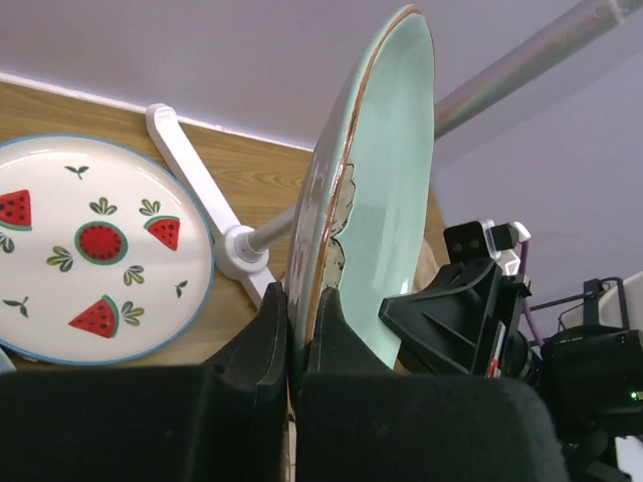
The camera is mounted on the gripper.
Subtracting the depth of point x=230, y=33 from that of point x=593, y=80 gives 31.1cm.
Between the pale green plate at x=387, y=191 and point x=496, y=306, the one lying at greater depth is point x=496, y=306.
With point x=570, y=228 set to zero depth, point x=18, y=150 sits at -43.1cm.
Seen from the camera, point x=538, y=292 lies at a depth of 79.0cm.
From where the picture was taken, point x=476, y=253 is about 34.8cm away.
